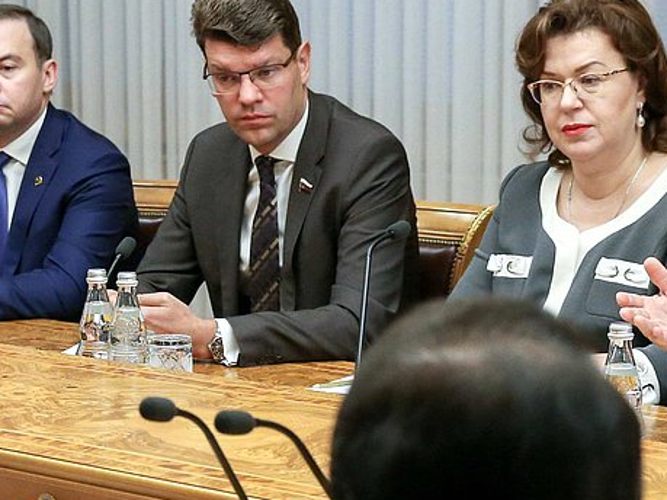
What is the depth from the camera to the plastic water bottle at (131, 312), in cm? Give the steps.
Edges: (129, 271), (129, 362)
Physical size parallel to the image plane: about 17.2 cm
Size in the image = 362 - 271 = 91 px
Focal length: about 1700 px
Depth = focal length * physical size / size in the image = 1700 * 17.2 / 91 = 321.3 cm
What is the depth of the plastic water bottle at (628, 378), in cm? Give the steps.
Edges: (618, 322), (643, 433)
Physical size parallel to the image plane: about 17.0 cm
Size in the image = sqrt((643 - 618)^2 + (433 - 322)^2) = 114 px
Depth = focal length * physical size / size in the image = 1700 * 17.0 / 114 = 253.5 cm
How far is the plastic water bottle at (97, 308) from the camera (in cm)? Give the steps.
Edges: (100, 268), (93, 357)
Physical size parallel to the image plane: about 17.2 cm
Size in the image = sqrt((100 - 93)^2 + (357 - 268)^2) = 89 px
Depth = focal length * physical size / size in the image = 1700 * 17.2 / 89 = 328.5 cm
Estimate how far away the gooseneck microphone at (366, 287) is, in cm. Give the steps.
Edges: (412, 221), (355, 366)
Physical size parallel to the image plane: about 30.5 cm
Size in the image = sqrt((412 - 355)^2 + (366 - 221)^2) = 156 px
Depth = focal length * physical size / size in the image = 1700 * 30.5 / 156 = 332.4 cm
